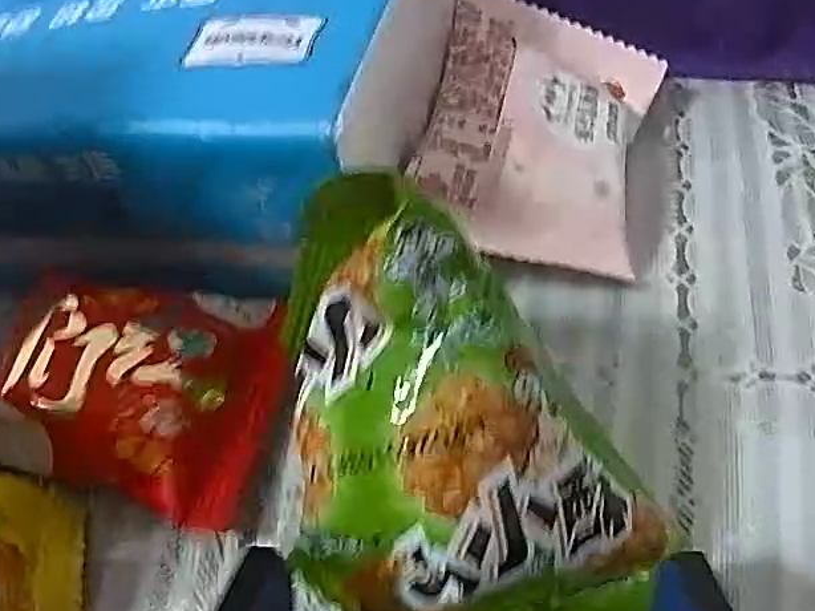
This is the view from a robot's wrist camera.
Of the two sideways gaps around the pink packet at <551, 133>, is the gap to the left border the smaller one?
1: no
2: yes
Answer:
1
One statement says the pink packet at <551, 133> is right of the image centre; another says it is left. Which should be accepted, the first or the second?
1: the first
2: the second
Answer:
1
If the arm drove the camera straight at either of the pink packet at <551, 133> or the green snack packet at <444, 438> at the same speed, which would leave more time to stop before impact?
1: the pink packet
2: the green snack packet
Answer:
1
